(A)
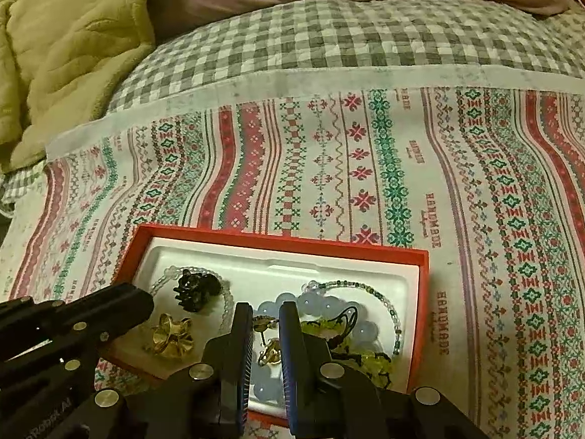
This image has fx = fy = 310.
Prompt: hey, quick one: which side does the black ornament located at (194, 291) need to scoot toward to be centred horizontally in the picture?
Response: right

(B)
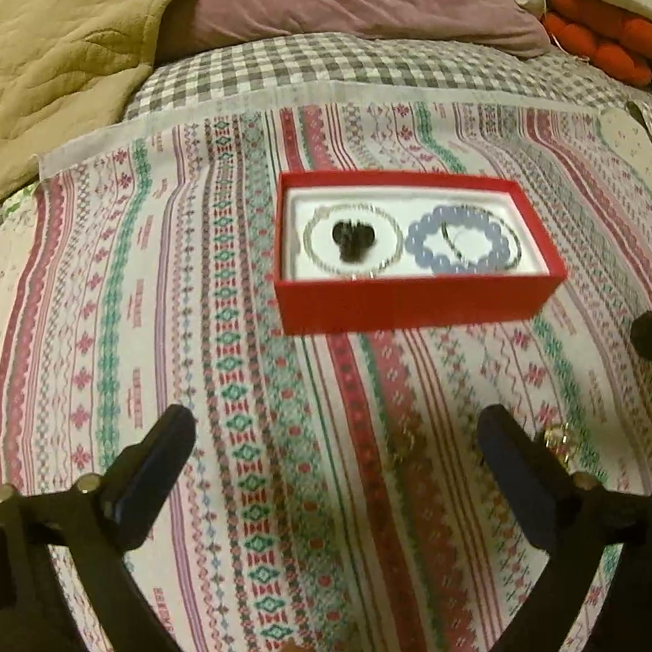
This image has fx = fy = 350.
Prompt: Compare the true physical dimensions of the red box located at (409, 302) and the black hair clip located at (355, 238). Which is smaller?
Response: black hair clip

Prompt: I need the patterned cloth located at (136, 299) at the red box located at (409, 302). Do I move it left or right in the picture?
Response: right

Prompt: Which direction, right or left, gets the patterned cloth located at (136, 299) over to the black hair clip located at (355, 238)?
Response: right

